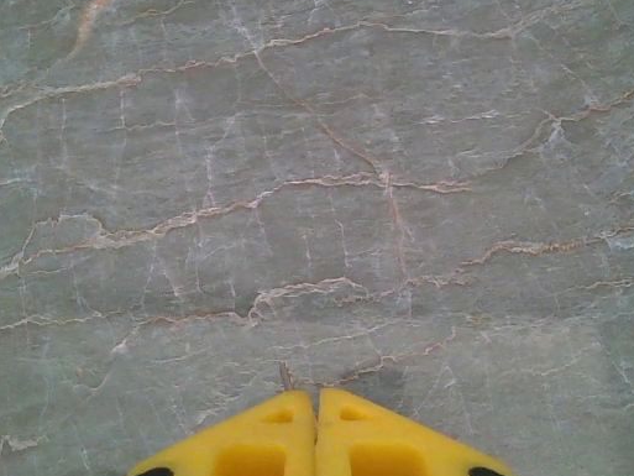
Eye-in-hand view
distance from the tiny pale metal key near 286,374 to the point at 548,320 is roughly 8.9cm
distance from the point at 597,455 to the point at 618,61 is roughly 14.7cm
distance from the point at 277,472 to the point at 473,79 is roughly 16.8cm
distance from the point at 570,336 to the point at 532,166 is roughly 6.2cm
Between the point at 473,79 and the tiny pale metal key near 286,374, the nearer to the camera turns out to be the tiny pale metal key near 286,374.
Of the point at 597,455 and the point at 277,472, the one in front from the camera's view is the point at 277,472.
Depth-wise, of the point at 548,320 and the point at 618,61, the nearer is the point at 548,320.
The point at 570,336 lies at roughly 15.8cm from the camera.
